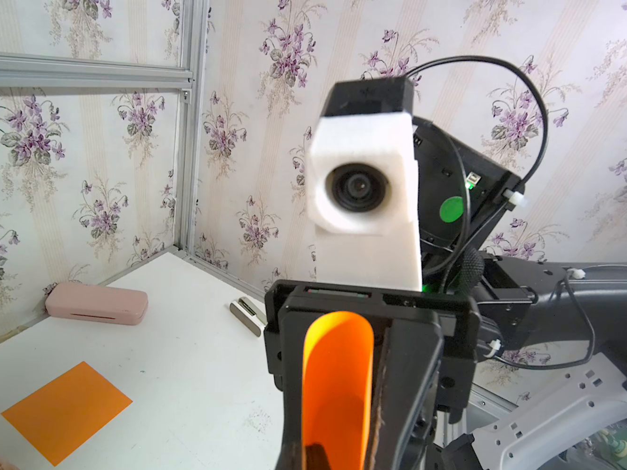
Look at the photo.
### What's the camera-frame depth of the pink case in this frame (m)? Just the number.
0.614

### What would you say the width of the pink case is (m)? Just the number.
0.071

